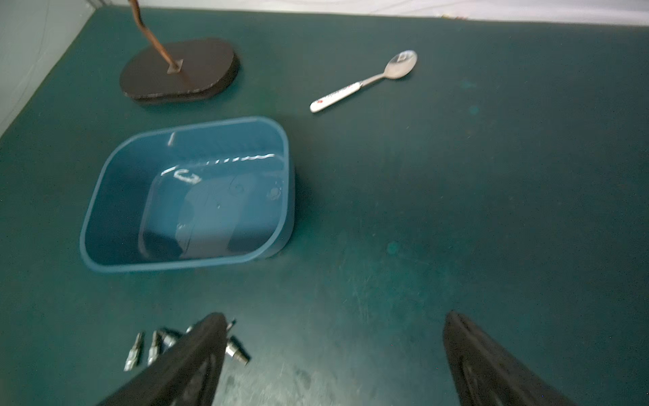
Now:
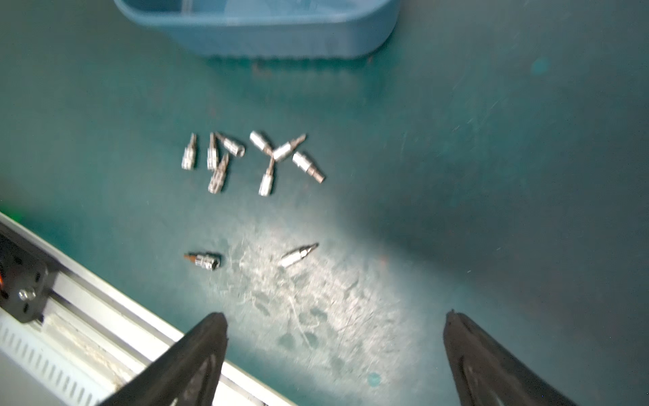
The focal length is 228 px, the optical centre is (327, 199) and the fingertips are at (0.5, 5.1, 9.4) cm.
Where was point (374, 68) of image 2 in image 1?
[285, 257]
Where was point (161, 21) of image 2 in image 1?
[125, 269]
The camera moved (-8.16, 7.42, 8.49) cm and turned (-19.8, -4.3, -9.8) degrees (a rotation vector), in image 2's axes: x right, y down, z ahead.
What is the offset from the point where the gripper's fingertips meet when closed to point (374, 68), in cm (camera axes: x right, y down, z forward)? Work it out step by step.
In image 1: (285, 257)
Lens distortion: small, but non-square pixels can throw off triangulation
Estimated depth ~ 21.7 cm
Right of the camera ~ 4.4 cm
Down from the camera ~ -11.7 cm
From the fingertips = (right, down, depth) - fingertips = (4.4, -11.7, 21.7) - (0.5, 5.1, 9.4) = (3.9, -16.8, 12.3) cm
Between the fingers? no
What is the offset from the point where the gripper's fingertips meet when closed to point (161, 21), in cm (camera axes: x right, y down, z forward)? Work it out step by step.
In image 1: (125, 269)
Lens distortion: small, but non-square pixels can throw off triangulation
Estimated depth ~ 17.6 cm
Right of the camera ~ -12.9 cm
Down from the camera ~ -12.9 cm
From the fingertips = (right, down, depth) - fingertips = (-12.9, -12.9, 17.6) - (0.5, 5.1, 9.4) = (-13.4, -18.0, 8.2) cm
Between the fingers? no
